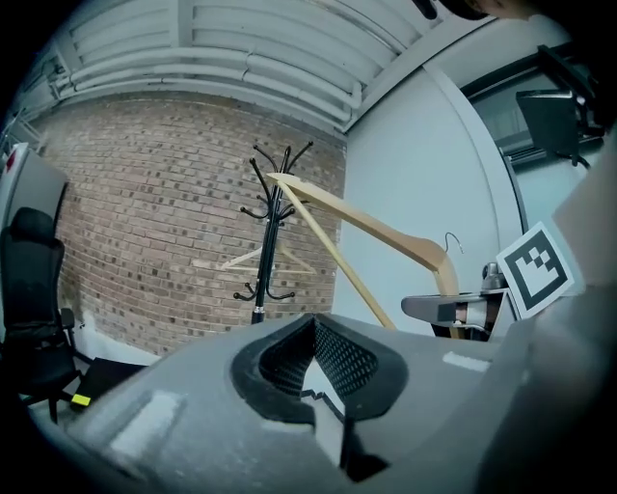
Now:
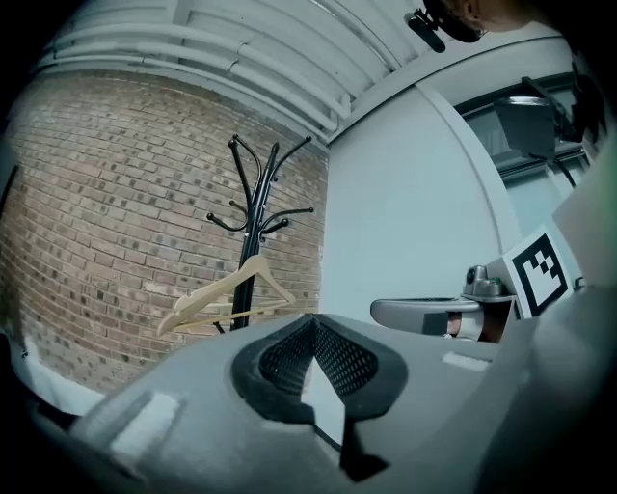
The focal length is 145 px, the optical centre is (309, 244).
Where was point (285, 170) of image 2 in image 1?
[304, 163]
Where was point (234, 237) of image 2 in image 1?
[262, 223]
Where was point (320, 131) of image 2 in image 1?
[335, 122]
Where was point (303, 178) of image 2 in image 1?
[321, 168]
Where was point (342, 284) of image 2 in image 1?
[354, 263]
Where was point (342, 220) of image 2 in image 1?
[357, 206]
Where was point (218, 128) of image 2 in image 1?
[242, 133]
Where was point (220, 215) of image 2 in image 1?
[250, 206]
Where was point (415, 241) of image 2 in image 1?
[416, 224]
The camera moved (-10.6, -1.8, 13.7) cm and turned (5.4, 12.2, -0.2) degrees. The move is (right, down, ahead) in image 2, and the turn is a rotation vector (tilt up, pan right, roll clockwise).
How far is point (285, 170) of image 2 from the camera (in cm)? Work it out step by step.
In image 1: (304, 163)
Lens distortion: too large to triangulate
Estimated depth ≈ 101.0 cm
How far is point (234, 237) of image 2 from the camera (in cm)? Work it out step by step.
In image 1: (262, 223)
Lens distortion: small
With the camera's turn undone = (262, 223) rotated by (-5.4, -12.2, 0.2) degrees = (225, 235)
Shift in x = 225 - 234 = -9 px, too small to triangulate
Estimated depth ≈ 74.0 cm
